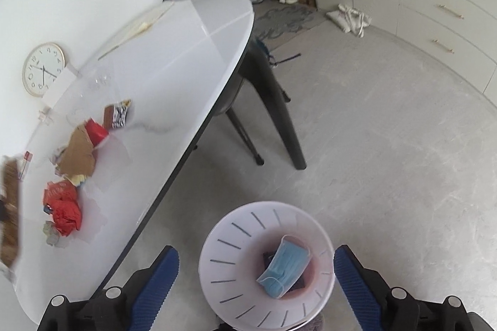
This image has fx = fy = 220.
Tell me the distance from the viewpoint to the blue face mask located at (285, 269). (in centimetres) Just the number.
51.0
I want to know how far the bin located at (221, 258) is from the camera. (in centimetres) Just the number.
44.4
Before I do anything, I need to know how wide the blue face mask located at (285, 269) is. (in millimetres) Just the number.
78
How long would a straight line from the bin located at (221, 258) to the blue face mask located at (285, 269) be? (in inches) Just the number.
6.6
